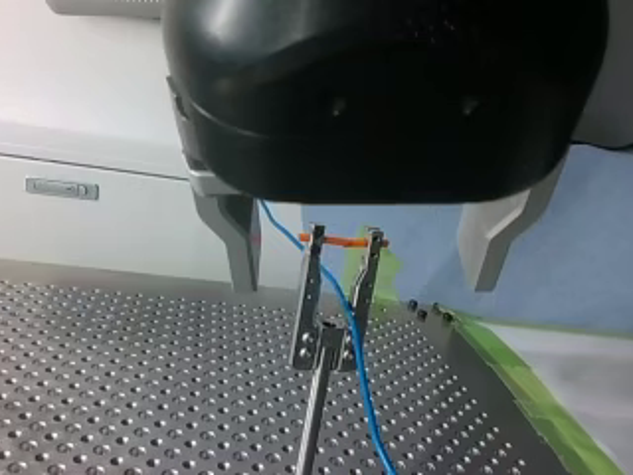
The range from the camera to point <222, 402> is 41.6 cm.
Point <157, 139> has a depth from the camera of 121.1 cm.
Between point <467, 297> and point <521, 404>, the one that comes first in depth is point <521, 404>.
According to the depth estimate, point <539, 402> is 50.0 cm from the camera.
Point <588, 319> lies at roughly 84.5 cm from the camera.
